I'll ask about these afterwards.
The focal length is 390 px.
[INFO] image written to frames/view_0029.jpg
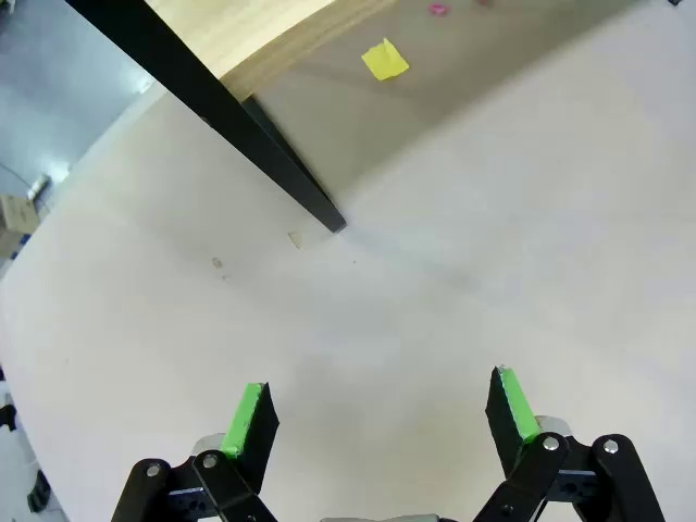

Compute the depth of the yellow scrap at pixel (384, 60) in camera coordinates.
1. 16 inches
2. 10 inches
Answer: 2
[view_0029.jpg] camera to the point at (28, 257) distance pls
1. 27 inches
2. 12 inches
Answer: 2
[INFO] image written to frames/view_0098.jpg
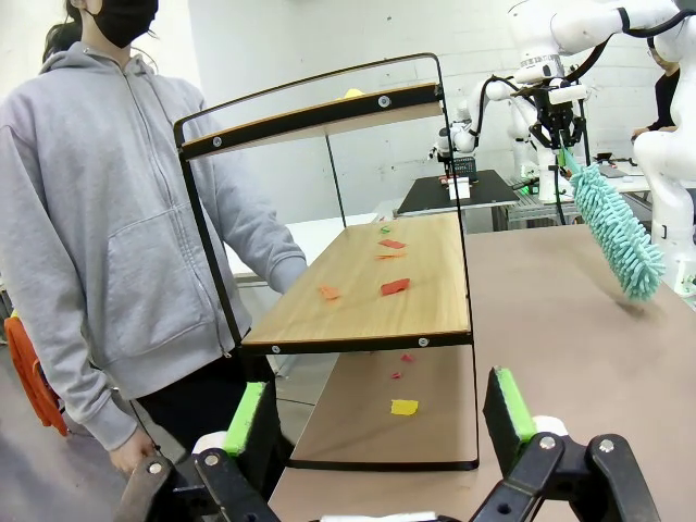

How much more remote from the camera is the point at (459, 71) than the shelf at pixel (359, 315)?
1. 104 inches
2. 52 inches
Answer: 1
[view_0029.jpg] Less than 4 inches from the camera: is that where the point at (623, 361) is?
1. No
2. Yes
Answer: 1
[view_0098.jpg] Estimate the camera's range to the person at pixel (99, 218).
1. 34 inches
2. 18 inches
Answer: 2
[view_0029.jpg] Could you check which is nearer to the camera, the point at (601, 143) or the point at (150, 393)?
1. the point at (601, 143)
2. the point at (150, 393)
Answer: 1
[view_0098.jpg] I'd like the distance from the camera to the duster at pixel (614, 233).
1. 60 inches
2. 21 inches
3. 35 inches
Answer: 2
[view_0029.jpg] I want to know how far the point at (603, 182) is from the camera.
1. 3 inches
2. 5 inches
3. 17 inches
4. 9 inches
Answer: 4
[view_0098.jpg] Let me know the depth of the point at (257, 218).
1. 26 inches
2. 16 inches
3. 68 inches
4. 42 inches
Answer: 1
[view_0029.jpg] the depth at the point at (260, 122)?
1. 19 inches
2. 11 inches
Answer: 2
